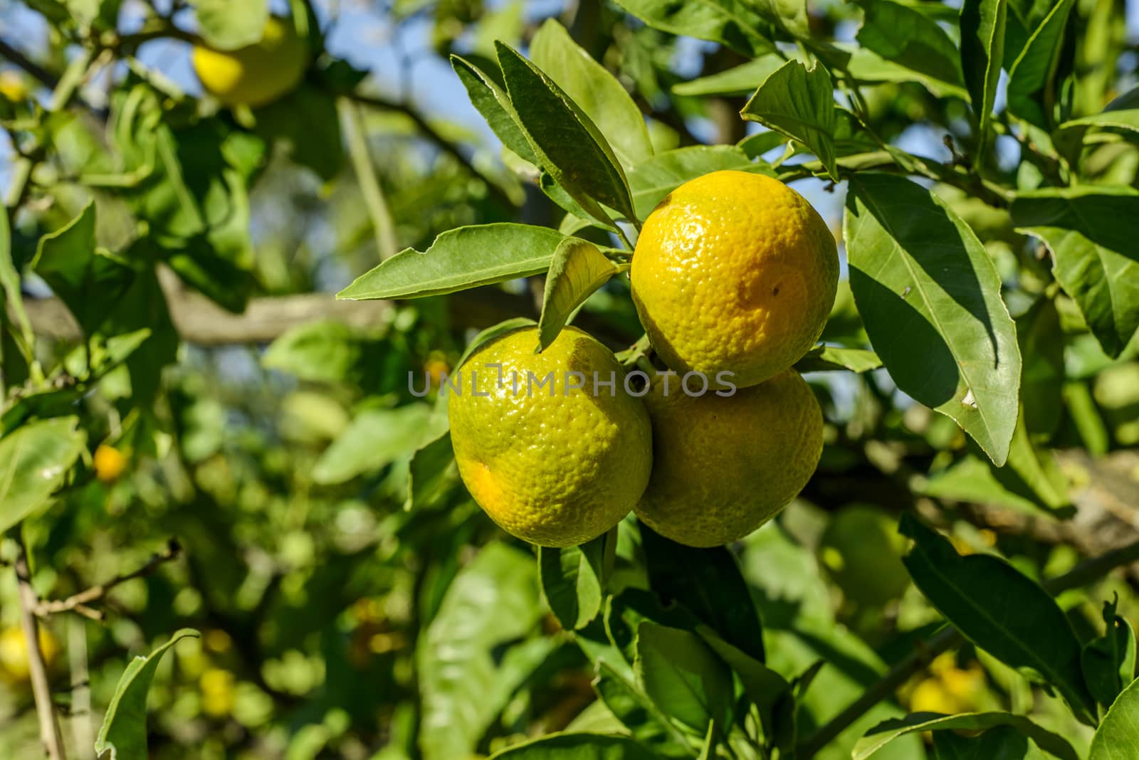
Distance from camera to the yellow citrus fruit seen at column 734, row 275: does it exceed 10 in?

yep

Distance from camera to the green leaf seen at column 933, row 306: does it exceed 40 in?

nope

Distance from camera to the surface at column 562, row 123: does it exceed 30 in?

nope

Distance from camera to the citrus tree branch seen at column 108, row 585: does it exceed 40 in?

nope

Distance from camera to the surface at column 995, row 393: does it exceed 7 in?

yep

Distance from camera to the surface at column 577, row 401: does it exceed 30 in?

nope

